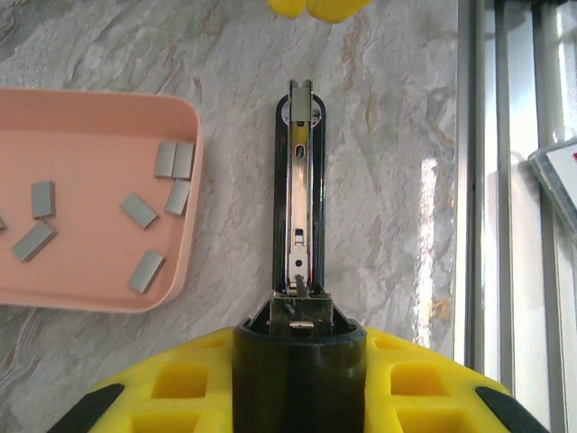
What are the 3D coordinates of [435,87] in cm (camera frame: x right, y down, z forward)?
(10.8, -9.9, 26.8)

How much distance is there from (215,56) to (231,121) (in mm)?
60

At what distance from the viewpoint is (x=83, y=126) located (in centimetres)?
25.2

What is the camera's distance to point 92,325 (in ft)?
0.74

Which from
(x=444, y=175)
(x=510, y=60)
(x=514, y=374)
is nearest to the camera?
(x=514, y=374)

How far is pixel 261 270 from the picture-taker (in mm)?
233

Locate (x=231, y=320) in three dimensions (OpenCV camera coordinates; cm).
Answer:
(-3.9, 6.6, 22.4)

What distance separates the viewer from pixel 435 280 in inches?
9.03

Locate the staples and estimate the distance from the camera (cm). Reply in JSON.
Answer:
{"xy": [138, 209], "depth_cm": 23.7}

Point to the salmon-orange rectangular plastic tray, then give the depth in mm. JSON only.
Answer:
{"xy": [90, 117], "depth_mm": 243}

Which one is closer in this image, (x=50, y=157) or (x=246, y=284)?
(x=246, y=284)

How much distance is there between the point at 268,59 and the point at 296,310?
0.810 ft

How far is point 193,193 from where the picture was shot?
0.23 m

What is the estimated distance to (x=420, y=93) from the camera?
0.875 feet

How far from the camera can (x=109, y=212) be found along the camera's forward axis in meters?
0.24

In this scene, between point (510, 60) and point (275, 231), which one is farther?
point (510, 60)

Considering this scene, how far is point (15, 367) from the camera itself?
21.8cm

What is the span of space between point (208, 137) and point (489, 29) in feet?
0.79

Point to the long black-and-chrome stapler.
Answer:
(300,207)

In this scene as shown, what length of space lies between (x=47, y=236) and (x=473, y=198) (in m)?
0.29
